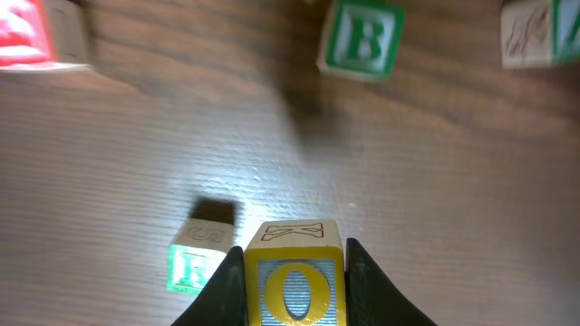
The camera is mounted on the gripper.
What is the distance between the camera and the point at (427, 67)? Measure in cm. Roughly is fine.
16 centimetres

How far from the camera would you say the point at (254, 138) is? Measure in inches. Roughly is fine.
7 inches

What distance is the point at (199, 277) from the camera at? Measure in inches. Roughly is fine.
6 inches

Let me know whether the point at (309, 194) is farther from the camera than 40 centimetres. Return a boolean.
false

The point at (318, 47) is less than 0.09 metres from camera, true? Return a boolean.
false

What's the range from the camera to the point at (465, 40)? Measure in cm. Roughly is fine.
16 centimetres

